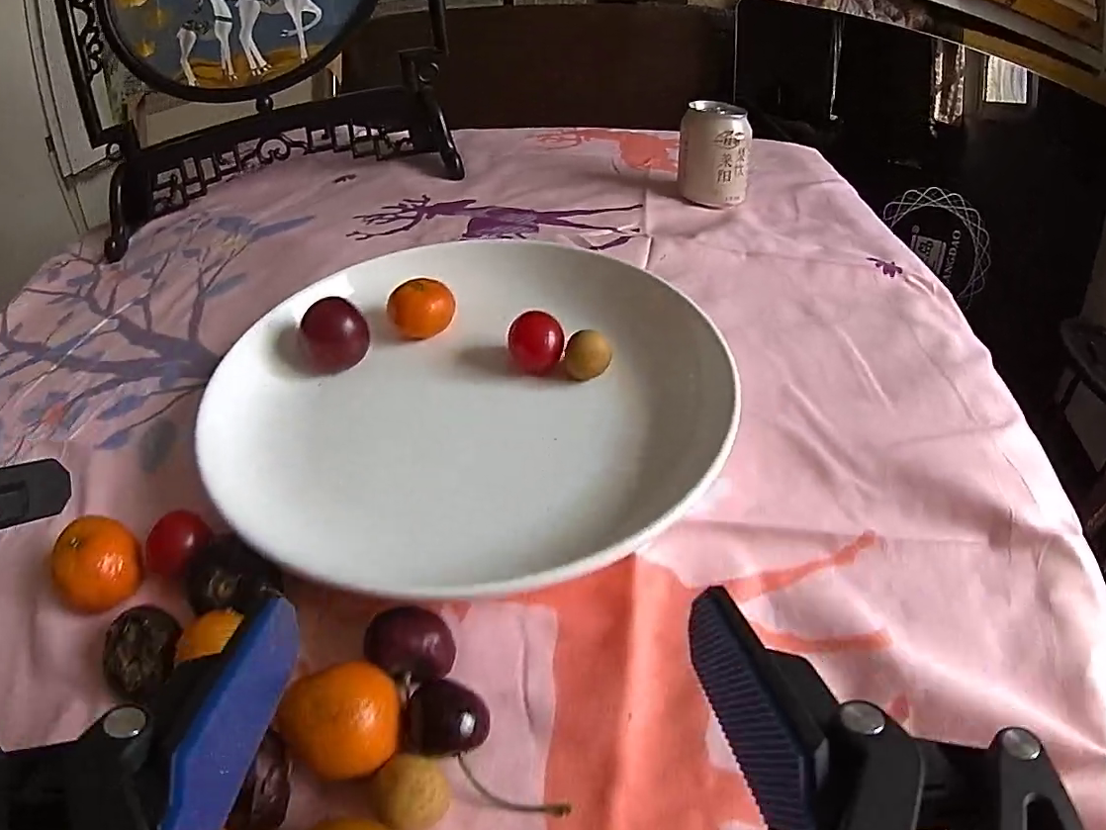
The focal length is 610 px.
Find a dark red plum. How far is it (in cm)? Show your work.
Position in the image: (333, 333)
Opposite edges: (324, 299), (346, 369)
Apparent span = sqrt((346 - 324)^2 + (369 - 299)^2) = 73 px
True span: about 4.0 cm
Depth = focal length * true span / apparent span = 610 * 4.0 / 73 = 33.4 cm
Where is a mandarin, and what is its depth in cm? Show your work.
Position in the image: (419, 307)
Opposite edges: (393, 324), (451, 290)
Apparent span = sqrt((451 - 393)^2 + (324 - 290)^2) = 67 px
True span: about 3.8 cm
Depth = focal length * true span / apparent span = 610 * 3.8 / 67 = 34.6 cm
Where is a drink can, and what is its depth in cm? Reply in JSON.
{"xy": [716, 151], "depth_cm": 46.1}
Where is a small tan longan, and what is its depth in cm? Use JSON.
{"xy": [588, 355], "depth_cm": 29.9}
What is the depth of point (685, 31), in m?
0.969
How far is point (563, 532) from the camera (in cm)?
23.9
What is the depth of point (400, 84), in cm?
57.2
